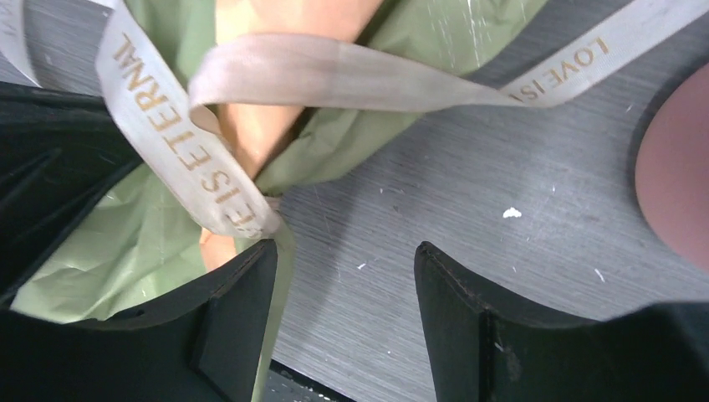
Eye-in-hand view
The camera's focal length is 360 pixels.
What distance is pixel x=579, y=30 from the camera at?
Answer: approximately 18.9cm
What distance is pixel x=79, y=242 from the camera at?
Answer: approximately 14.2cm
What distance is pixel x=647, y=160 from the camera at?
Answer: approximately 17.9cm
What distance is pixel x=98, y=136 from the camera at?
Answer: approximately 12.4cm
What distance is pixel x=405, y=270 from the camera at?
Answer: approximately 25.1cm
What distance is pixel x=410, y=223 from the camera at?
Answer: approximately 24.2cm
